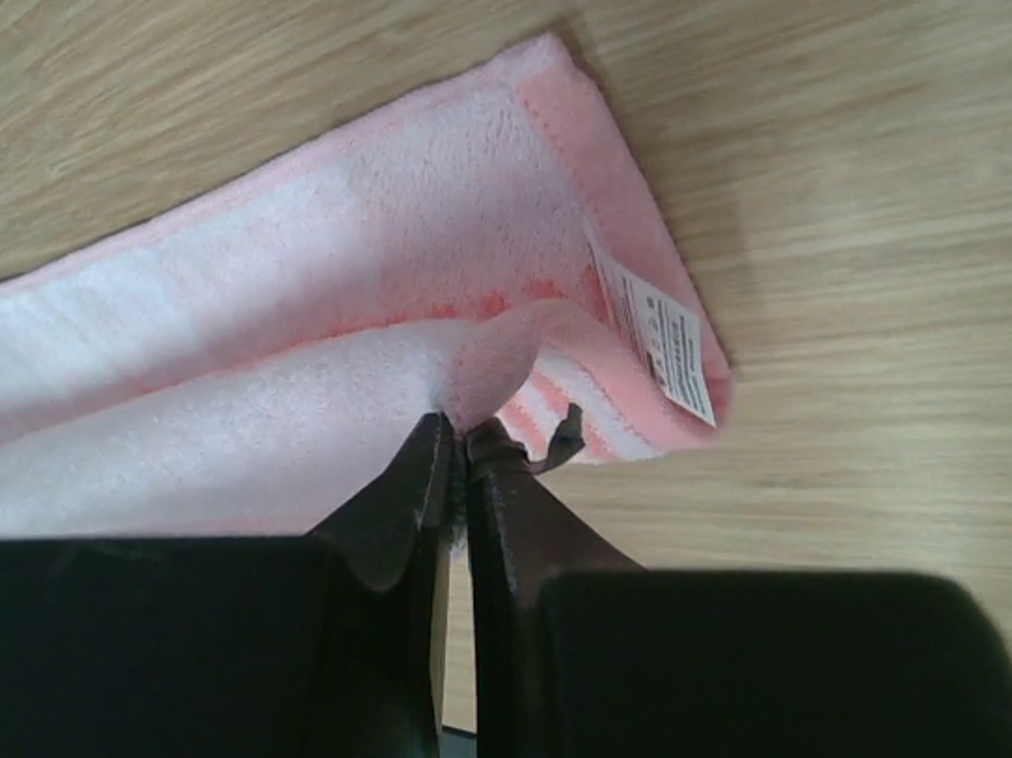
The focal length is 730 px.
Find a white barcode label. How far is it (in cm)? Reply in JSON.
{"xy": [660, 328], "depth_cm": 18.2}
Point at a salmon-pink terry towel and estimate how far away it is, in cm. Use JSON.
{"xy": [220, 367], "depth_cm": 28.8}
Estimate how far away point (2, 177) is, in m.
0.270
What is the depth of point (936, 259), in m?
0.147
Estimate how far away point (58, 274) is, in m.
0.295
